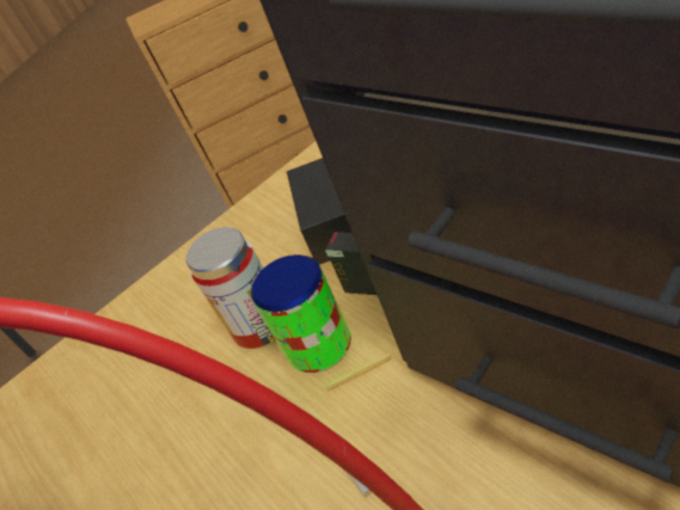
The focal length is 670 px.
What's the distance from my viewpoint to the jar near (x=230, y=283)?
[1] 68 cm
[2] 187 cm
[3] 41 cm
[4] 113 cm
1
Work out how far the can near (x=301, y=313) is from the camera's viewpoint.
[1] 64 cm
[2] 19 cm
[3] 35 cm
1
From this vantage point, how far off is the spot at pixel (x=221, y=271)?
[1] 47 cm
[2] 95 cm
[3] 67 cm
3
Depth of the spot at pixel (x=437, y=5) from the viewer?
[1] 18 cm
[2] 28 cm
2
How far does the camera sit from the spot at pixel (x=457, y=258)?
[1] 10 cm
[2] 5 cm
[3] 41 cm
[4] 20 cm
3
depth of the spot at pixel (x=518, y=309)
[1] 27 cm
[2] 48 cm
2
